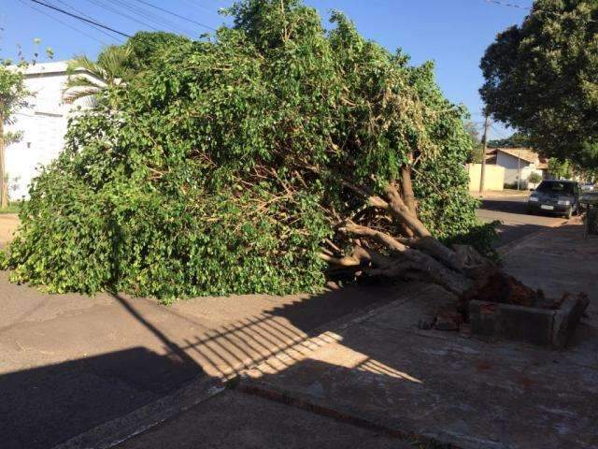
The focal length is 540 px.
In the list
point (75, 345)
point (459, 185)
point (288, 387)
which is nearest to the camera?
point (288, 387)

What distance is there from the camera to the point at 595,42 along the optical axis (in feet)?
68.2

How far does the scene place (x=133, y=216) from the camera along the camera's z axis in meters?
7.10

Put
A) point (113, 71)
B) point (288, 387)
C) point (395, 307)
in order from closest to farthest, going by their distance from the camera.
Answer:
point (288, 387) < point (395, 307) < point (113, 71)

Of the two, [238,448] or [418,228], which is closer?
[238,448]

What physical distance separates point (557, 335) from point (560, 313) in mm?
234

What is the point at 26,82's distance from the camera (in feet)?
60.2

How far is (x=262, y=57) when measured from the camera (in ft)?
27.0

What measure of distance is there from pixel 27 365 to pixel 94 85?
1135cm

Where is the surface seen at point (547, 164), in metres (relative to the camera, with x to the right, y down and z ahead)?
(30.44, -7.39, 66.25)

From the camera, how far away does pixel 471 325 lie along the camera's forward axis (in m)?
6.30

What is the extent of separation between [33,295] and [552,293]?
25.8 ft

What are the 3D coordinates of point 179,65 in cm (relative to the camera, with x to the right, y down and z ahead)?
(-179, -238, 811)

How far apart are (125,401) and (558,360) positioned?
166 inches

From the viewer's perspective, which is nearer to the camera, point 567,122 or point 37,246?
point 37,246

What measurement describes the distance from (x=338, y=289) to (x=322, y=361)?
3333mm

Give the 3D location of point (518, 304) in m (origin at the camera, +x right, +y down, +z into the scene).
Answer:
(2.58, 0.94, 6.36)

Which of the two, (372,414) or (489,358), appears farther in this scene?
(489,358)

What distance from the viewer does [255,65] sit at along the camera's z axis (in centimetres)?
789

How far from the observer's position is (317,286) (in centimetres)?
832

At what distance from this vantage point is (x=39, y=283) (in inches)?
311

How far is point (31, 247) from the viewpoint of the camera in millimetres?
7789

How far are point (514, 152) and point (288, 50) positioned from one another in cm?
6363
